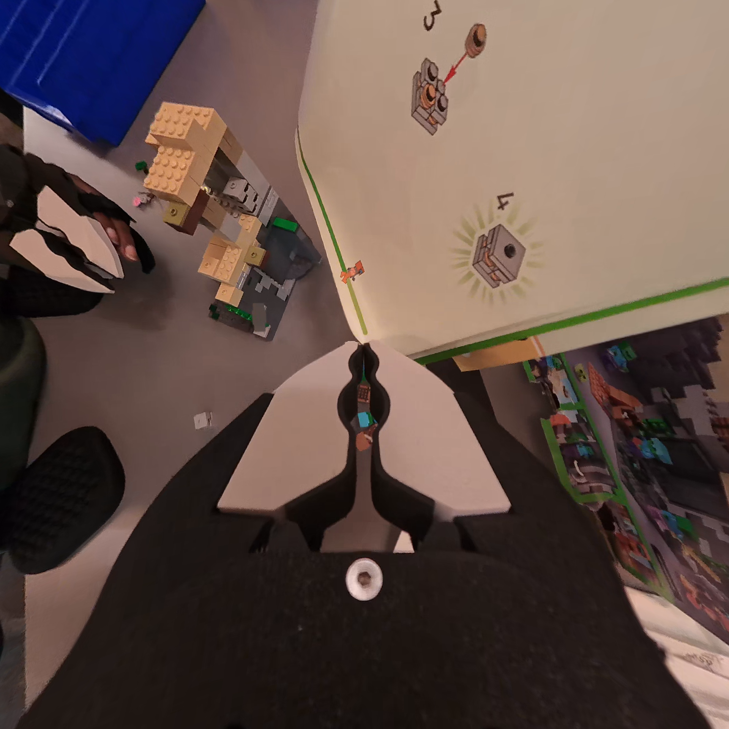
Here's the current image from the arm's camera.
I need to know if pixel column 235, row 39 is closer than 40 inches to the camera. Yes.
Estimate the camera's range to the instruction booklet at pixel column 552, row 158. 3.0 inches.
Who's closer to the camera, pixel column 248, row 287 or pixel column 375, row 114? Pixel column 375, row 114.
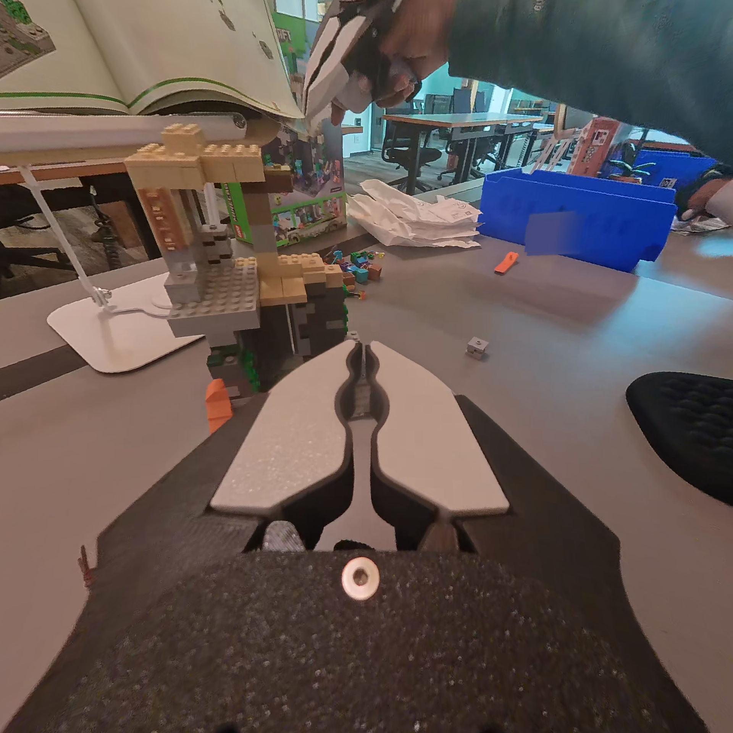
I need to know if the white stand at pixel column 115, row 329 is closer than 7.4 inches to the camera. No.
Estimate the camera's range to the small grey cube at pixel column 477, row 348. 11.9 inches.
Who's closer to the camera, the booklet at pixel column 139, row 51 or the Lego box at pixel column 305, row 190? The booklet.
